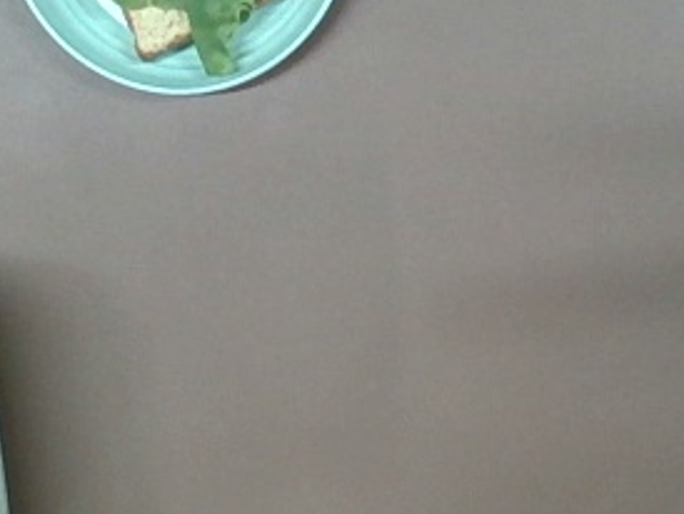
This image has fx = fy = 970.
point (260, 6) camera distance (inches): 22.0
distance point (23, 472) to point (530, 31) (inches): 17.1
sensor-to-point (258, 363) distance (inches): 24.6
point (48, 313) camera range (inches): 24.5
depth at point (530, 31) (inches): 22.5
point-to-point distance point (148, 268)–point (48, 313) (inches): 2.9
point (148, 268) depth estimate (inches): 24.2
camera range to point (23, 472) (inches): 25.5
